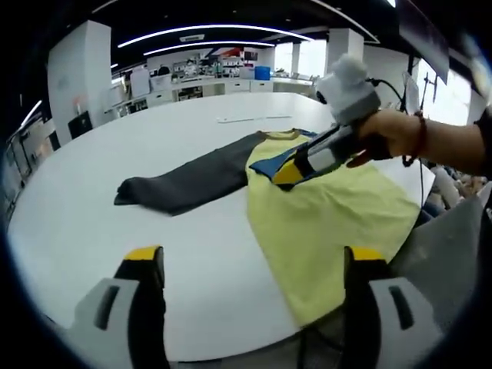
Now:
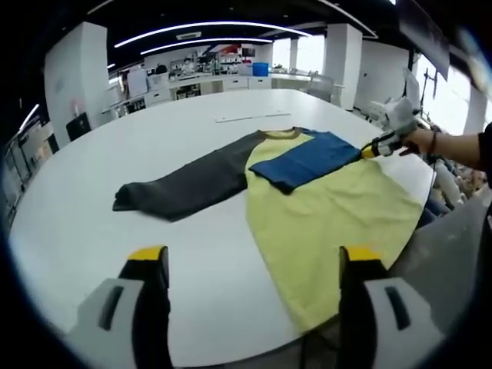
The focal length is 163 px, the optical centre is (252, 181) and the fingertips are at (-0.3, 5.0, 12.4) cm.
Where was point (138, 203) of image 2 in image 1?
[140, 197]
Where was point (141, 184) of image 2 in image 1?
[142, 179]
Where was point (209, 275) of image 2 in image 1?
[208, 268]
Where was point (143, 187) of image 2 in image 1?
[144, 182]
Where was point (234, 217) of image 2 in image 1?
[234, 212]
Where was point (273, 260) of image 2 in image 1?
[272, 255]
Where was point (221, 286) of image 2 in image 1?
[220, 279]
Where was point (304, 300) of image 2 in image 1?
[304, 295]
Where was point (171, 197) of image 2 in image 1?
[173, 192]
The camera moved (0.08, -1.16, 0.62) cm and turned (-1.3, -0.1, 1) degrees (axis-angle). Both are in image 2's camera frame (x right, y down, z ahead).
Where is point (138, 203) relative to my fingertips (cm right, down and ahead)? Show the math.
In image 1: (140, 197)
Lens distortion: too large to triangulate
Estimated depth ~ 22.9 cm
Right of the camera ~ -19.7 cm
Down from the camera ~ 3.9 cm
Offset = (right, down, depth) - fingertips = (-19.7, 3.9, 22.9) - (-0.3, 5.0, 12.4) = (-19.4, -1.1, 10.5) cm
Is that point where the fingertips would close? no
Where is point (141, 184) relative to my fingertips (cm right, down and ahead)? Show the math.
In image 1: (142, 179)
Lens distortion: too large to triangulate
Estimated depth ~ 24.8 cm
Right of the camera ~ -20.6 cm
Down from the camera ~ 0.6 cm
Offset = (right, down, depth) - fingertips = (-20.6, 0.6, 24.8) - (-0.3, 5.0, 12.4) = (-20.3, -4.4, 12.4) cm
Is that point where the fingertips would close? no
